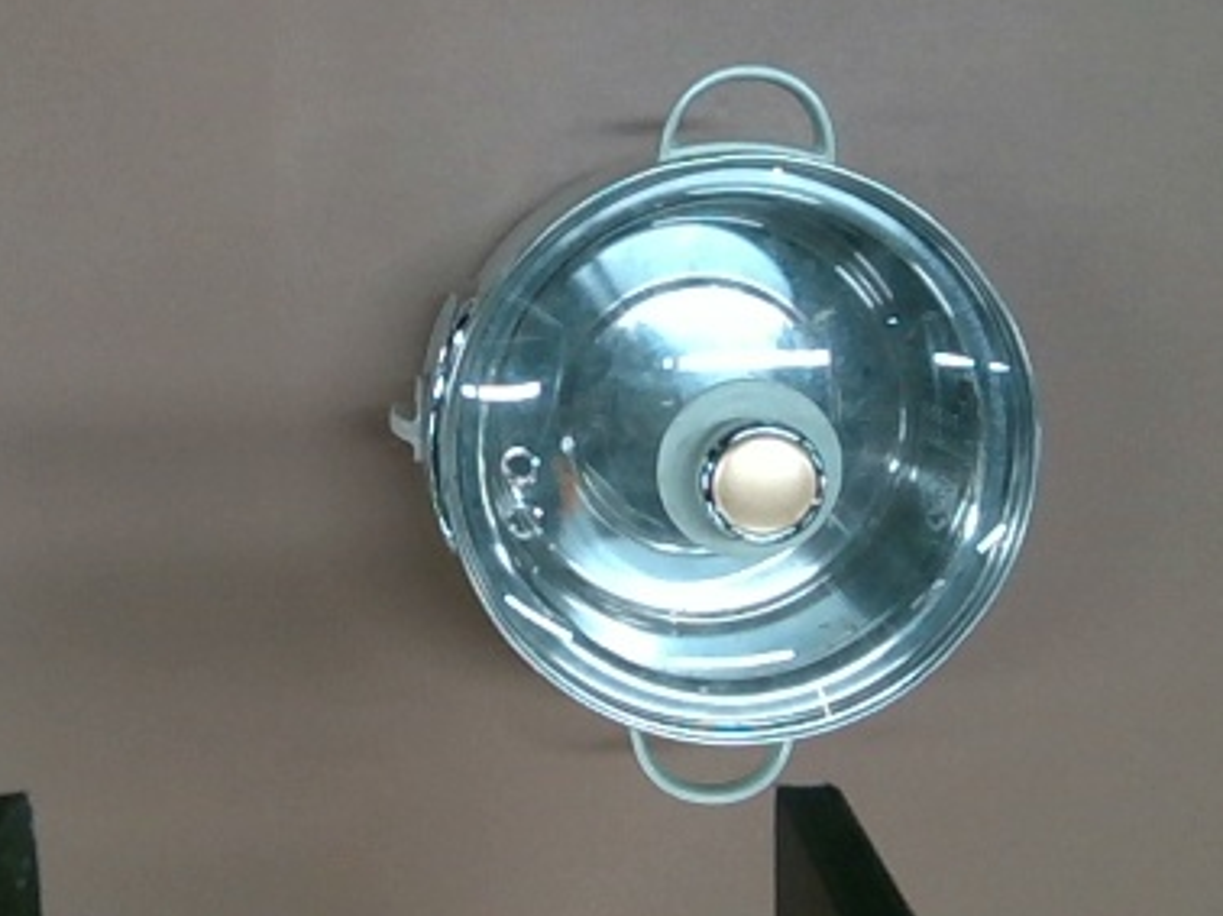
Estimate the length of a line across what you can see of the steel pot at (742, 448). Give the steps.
Real size ≈ 23.7 cm
Opposite edges: (514, 647), (950, 237)
Size in the image = √((950 - 514)² + (647 - 237)²) = 598 px
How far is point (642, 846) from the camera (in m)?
0.655
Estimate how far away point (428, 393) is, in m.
0.534
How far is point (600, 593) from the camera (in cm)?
56.4
